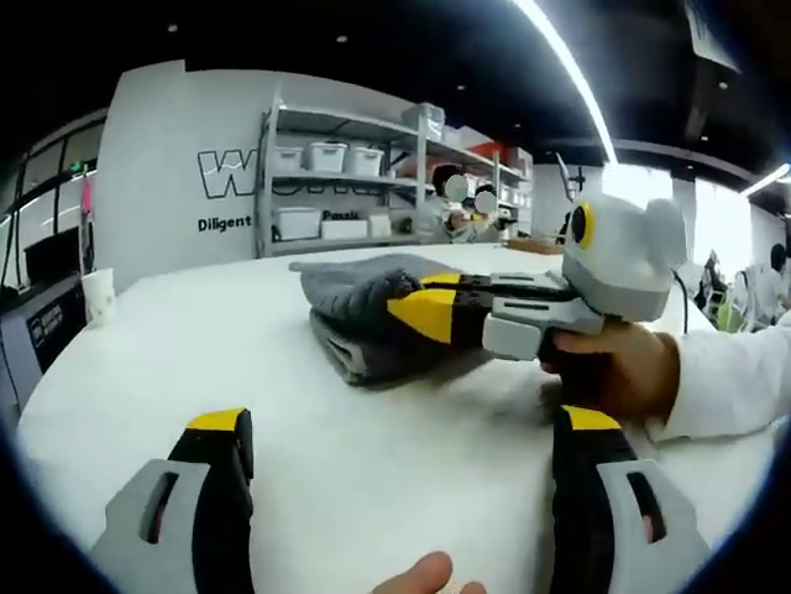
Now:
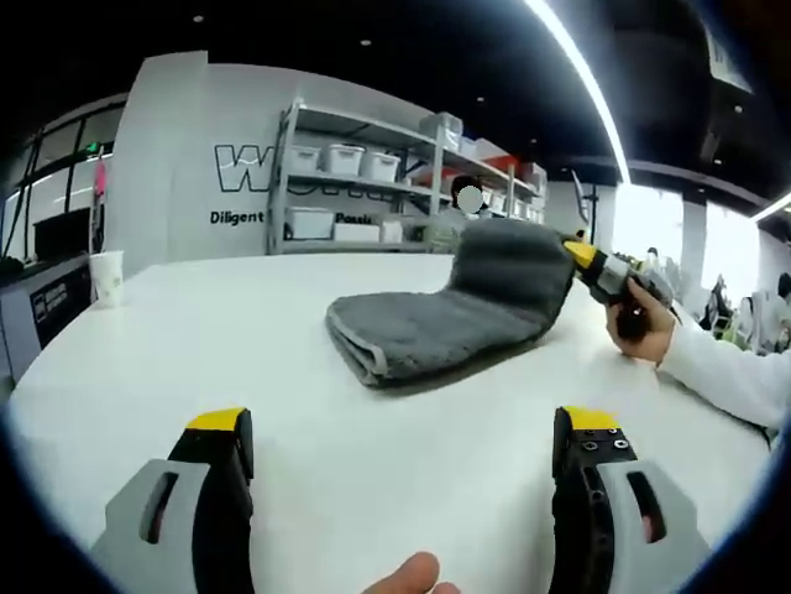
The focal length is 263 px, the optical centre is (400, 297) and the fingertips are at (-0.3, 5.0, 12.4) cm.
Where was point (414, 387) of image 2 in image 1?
[398, 385]
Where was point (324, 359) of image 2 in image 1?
[311, 360]
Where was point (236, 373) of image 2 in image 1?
[228, 378]
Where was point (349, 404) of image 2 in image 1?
[334, 402]
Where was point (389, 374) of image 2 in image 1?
[367, 372]
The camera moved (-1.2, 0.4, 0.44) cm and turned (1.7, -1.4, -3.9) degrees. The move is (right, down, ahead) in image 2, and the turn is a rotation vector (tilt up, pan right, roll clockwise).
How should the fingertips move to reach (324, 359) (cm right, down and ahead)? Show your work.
Match in image 1: (311, 360)
Lens distortion: too large to triangulate
Depth ≈ 21.5 cm
Right of the camera ≈ -6.6 cm
Down from the camera ≈ 5.4 cm
From the fingertips = (right, down, depth) - fingertips = (-6.6, 5.4, 21.5) - (-0.3, 5.0, 12.4) = (-6.3, 0.4, 9.1) cm
If I closed now, would that point be between the fingertips? no
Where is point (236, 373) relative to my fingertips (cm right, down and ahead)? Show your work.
Match in image 1: (228, 378)
Lens distortion: too large to triangulate
Depth ≈ 17.1 cm
Right of the camera ≈ -12.9 cm
Down from the camera ≈ 6.0 cm
From the fingertips = (right, down, depth) - fingertips = (-12.9, 6.0, 17.1) - (-0.3, 5.0, 12.4) = (-12.6, 1.0, 4.7) cm
If I closed now, would that point be between the fingertips? no
